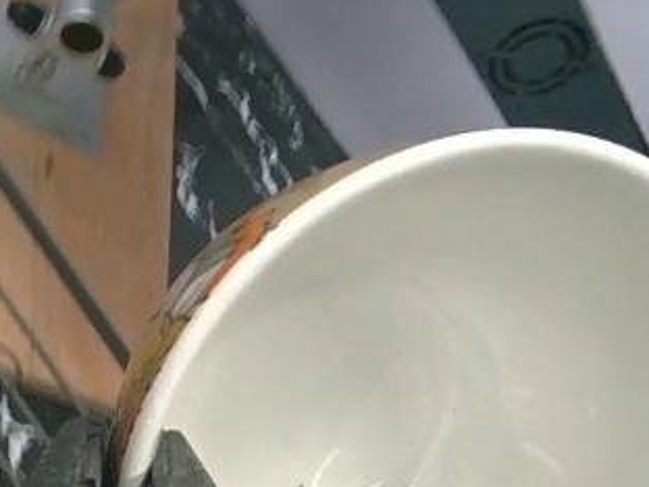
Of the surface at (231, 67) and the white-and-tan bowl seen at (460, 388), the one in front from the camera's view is the white-and-tan bowl seen at (460, 388).
